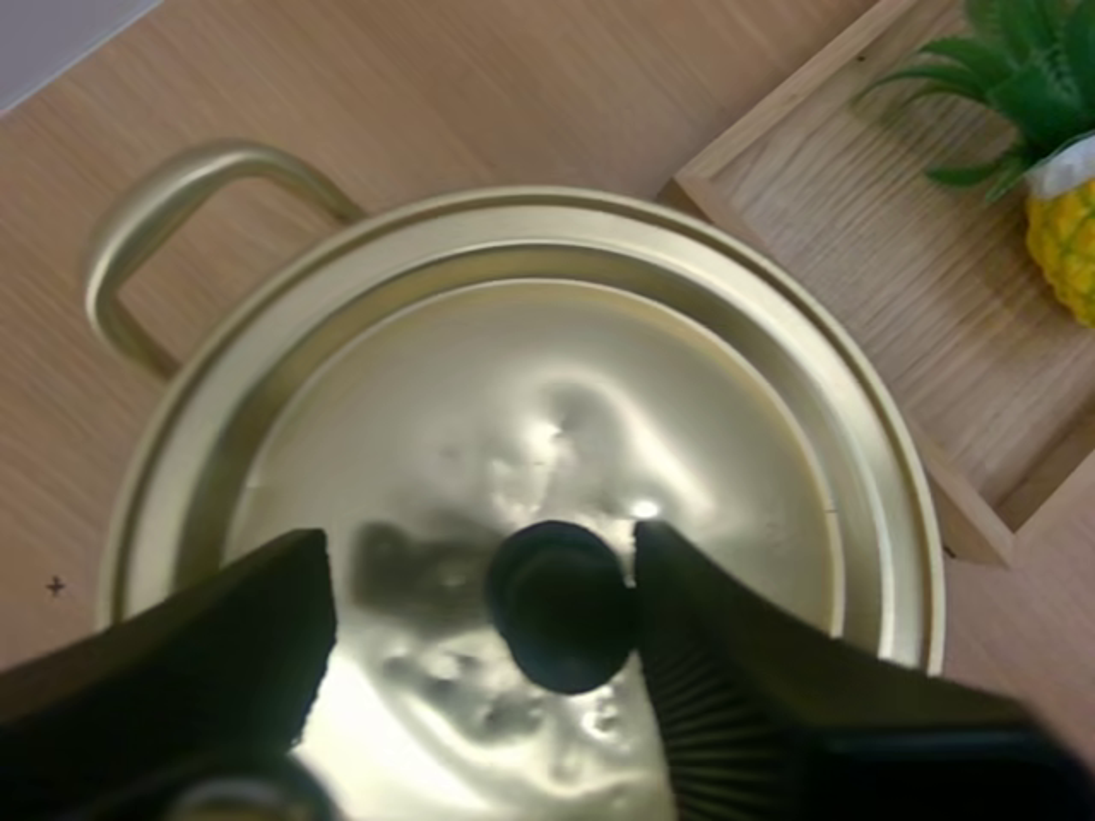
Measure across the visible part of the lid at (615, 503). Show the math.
Actual span ≈ 16.4 cm
Edge pixels: (122, 500), (930, 506)
Apparent span = √((930 − 122)² + (506 − 500)²) = 808 px
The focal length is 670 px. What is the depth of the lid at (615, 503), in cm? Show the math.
Distance from the camera = focal length × actual span / apparent span = 670 × 16.4 / 808 = 13.6 cm
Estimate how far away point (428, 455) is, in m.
0.133
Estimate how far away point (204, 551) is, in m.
0.126
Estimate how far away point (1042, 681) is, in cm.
22.6
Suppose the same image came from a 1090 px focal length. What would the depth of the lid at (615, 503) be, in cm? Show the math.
Distance from the camera = focal length × actual span / apparent span = 1090 × 16.4 / 808 = 22.1 cm
